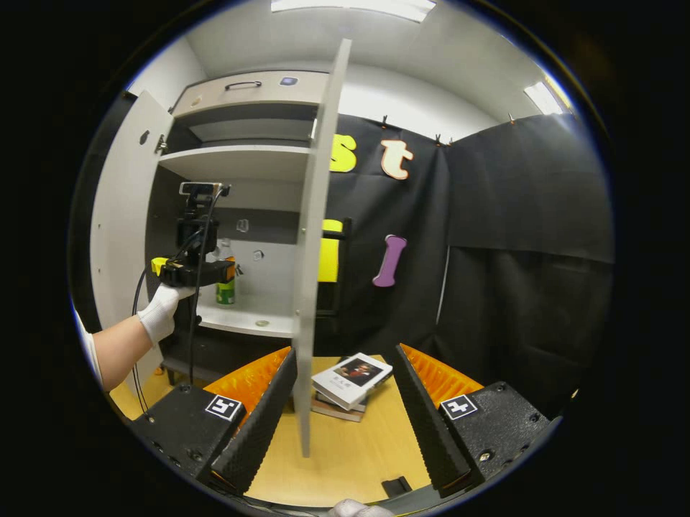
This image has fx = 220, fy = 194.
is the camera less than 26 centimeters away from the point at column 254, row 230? No.
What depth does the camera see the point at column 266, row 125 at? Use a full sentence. Relative to the camera, the point at column 266, row 125 sits at a depth of 49.0 centimeters.
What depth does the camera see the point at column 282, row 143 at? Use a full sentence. The scene depth at the point at column 282, row 143 is 61.6 centimeters.
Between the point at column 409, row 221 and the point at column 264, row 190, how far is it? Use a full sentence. The Euclidean distance from the point at column 264, row 190 to the point at column 409, row 221 measures 73.9 centimeters.
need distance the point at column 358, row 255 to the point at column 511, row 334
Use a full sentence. The estimated distance from the point at column 511, row 334 to the point at column 358, row 255 is 85.1 centimeters.
